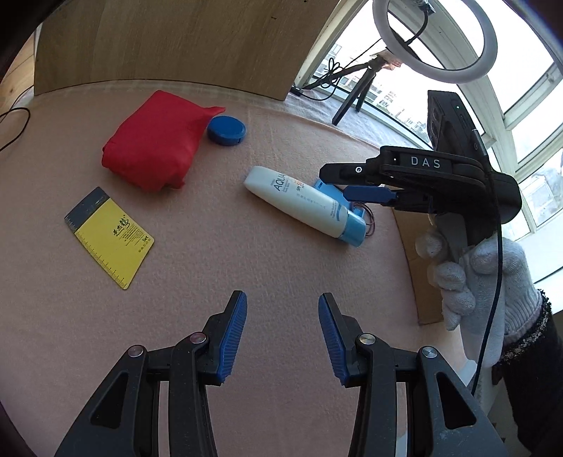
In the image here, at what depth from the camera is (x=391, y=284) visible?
0.828 ft

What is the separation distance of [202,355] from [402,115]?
79.6cm

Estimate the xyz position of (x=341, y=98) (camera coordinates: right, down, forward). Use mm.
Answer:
(153, -367, 460)

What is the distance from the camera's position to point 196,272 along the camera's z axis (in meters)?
0.16

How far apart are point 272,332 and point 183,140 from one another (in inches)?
7.16

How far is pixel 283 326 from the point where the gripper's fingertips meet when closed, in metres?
0.06

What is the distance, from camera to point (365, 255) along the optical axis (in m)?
0.25

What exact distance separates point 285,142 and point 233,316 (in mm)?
252

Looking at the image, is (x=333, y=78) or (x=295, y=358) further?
(x=333, y=78)

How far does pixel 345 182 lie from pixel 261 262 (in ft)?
0.33

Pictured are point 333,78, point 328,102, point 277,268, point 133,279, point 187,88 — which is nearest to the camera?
point 133,279

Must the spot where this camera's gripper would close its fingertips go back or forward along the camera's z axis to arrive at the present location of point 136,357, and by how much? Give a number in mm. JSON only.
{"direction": "back", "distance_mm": 73}

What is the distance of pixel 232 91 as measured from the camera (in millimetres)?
293

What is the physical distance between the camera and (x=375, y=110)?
0.53m

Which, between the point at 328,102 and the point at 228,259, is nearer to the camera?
the point at 228,259

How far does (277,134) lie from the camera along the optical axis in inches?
11.03

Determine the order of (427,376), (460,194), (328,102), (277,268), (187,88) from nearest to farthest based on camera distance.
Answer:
(427,376)
(460,194)
(277,268)
(187,88)
(328,102)

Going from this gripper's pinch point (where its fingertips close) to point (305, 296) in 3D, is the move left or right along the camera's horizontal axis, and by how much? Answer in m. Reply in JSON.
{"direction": "right", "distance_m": 0.022}

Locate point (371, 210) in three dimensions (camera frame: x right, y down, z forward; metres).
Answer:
(0.131, -0.042, 0.296)

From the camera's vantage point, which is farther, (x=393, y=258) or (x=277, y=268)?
(x=393, y=258)

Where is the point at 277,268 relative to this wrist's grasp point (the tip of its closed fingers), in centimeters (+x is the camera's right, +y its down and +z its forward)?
(-0.4, -0.8, 6.4)

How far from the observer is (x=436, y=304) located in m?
0.23

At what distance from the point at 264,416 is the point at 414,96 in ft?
2.68

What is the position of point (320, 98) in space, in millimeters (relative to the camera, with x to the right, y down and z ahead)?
(86, -321, 412)

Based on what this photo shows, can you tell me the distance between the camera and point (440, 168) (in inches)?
4.36

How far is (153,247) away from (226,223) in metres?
0.07

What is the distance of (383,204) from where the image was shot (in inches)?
8.34
